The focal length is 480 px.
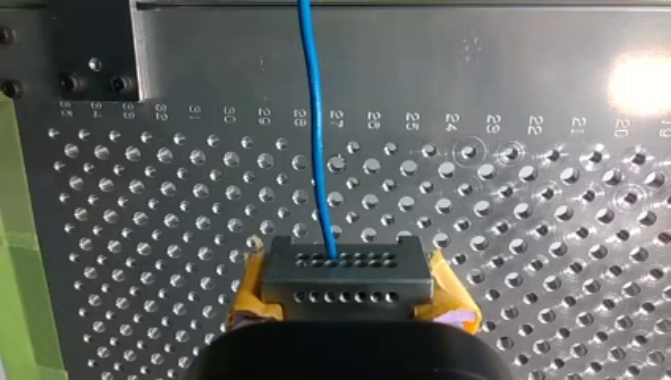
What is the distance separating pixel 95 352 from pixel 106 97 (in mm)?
178

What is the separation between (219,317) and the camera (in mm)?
304

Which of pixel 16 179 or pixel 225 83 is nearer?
pixel 225 83

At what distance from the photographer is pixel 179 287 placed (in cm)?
30.2

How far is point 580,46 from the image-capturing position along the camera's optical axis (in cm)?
22.4

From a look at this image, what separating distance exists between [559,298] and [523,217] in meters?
0.051

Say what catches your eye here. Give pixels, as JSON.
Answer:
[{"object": "blue cable", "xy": [315, 143]}]

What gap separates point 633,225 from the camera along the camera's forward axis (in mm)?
244

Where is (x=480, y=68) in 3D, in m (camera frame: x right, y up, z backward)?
(0.070, 0.066, -0.234)

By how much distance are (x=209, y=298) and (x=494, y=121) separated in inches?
7.83

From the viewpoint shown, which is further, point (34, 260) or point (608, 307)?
point (34, 260)

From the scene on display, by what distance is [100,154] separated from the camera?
285 mm

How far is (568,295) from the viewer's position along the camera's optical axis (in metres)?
0.261

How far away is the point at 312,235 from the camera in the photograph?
10.87 inches

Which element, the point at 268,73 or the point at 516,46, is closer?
the point at 516,46

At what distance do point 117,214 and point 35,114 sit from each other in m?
0.074

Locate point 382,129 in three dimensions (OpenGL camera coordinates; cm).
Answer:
(2.3, 3.9, -25.1)

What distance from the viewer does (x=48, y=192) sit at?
0.976ft
